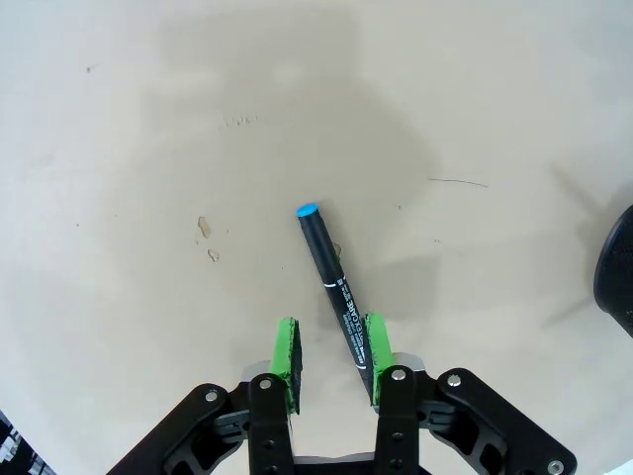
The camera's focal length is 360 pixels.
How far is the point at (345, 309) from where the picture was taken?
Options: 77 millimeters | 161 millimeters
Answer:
161 millimeters
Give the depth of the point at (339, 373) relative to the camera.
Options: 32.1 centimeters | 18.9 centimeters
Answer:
18.9 centimeters
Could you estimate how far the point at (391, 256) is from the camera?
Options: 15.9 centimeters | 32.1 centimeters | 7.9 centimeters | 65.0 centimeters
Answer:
15.9 centimeters
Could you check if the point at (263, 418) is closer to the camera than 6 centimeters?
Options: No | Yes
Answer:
No
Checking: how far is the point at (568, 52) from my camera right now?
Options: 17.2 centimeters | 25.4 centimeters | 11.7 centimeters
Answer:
11.7 centimeters
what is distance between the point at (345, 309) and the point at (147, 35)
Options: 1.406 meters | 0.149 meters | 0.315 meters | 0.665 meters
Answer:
0.149 meters
